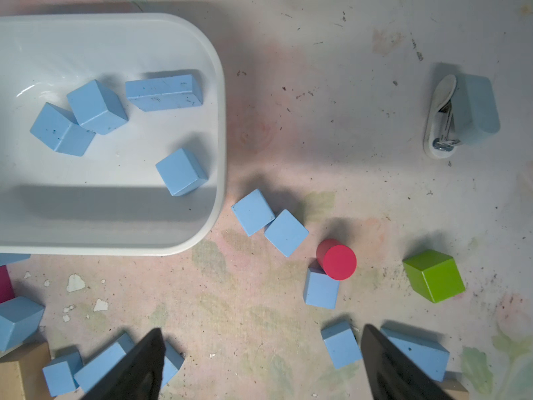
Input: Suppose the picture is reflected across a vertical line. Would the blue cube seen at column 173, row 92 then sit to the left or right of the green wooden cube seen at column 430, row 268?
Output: right
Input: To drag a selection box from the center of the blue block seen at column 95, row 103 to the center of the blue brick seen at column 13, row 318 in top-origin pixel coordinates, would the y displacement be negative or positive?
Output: positive
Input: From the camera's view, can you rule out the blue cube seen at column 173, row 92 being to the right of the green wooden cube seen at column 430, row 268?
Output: yes
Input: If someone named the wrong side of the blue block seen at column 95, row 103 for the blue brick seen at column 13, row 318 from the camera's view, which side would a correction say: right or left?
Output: left
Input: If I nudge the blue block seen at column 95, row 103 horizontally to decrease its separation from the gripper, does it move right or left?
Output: right
